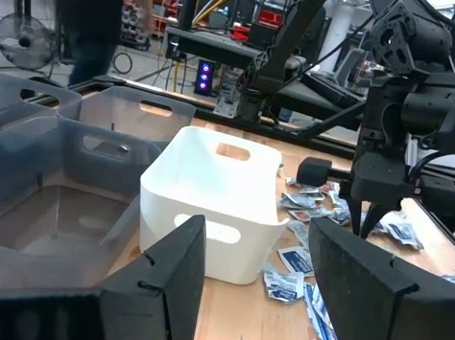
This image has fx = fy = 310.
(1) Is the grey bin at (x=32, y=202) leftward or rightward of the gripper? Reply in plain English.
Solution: Compared with the jaws, the grey bin at (x=32, y=202) is off to the left.
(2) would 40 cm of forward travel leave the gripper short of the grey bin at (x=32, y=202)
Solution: No.
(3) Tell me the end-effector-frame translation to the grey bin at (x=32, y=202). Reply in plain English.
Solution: The TCP reaches the grey bin at (x=32, y=202) after a tool-frame translation of 24.7 cm to the left, 9.8 cm down and 23.3 cm forward.
